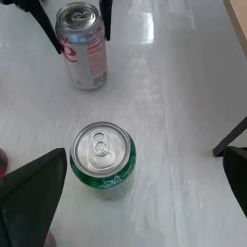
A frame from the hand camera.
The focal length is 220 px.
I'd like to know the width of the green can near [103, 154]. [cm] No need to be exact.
6 cm
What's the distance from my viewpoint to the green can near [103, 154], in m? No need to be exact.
0.20 m
